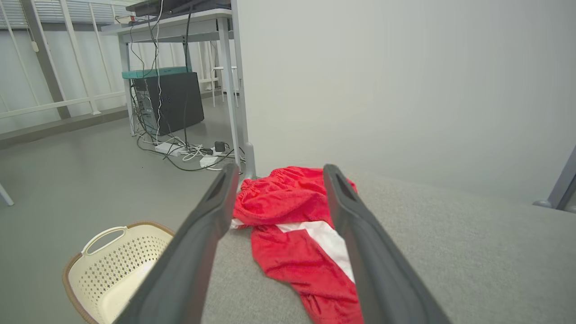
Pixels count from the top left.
Q: Is the point at column 65, row 69 further back in the scene than the garment at column 288, row 225?
(1) No
(2) Yes
A: (2)
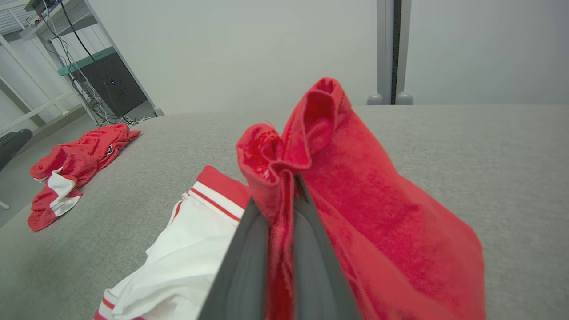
Q: Is the point at column 497, row 178 further back in the scene than the point at column 118, row 13?
(1) No
(2) Yes
A: (1)
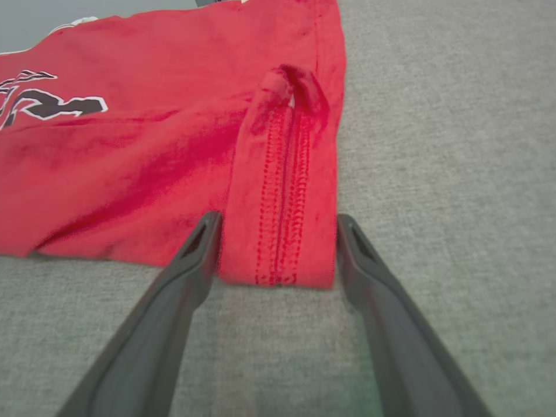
Q: Is the point at column 486, row 189 further back in the scene than the garment at column 84, row 174?
(1) Yes
(2) No
A: (2)
